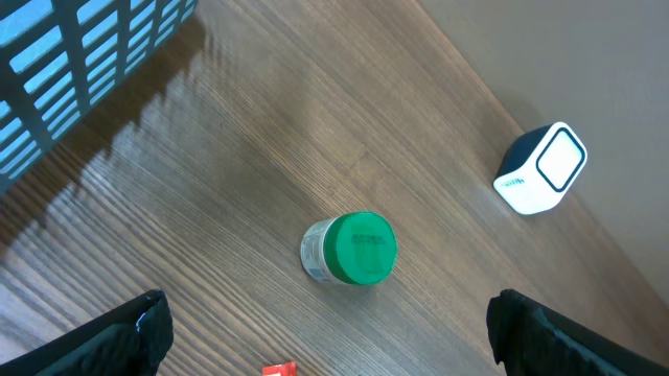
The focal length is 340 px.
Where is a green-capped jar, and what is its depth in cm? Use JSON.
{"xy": [349, 243], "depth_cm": 29.6}
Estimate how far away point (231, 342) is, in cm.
31.2
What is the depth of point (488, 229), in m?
0.51
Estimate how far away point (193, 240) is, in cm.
31.5
